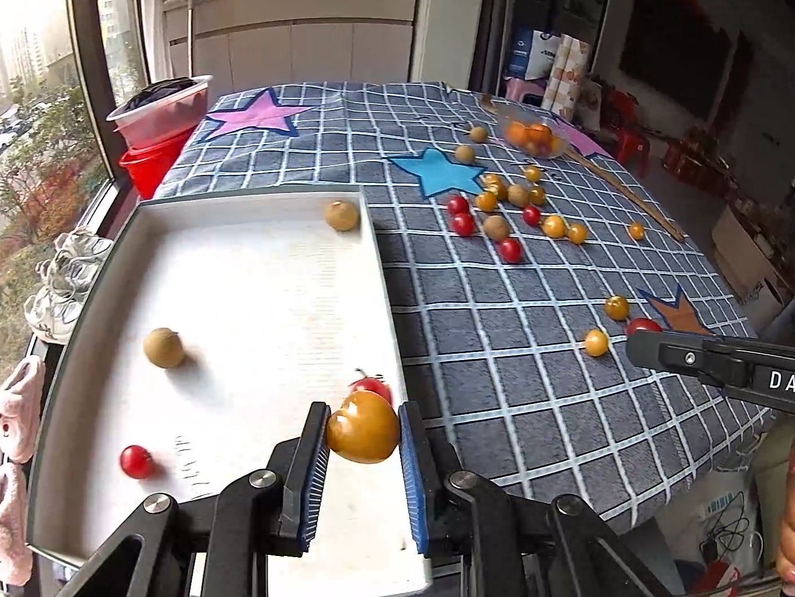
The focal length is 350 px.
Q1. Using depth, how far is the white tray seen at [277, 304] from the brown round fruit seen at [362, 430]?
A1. 15.4 centimeters

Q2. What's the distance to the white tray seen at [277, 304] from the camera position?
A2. That's 23.8 centimeters.

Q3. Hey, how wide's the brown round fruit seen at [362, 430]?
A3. Somewhere near 2.2 centimeters.

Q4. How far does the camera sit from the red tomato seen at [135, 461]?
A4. Approximately 14.5 centimeters.

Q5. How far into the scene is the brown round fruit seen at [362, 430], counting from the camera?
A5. The camera is 10.4 centimeters from the brown round fruit seen at [362, 430].

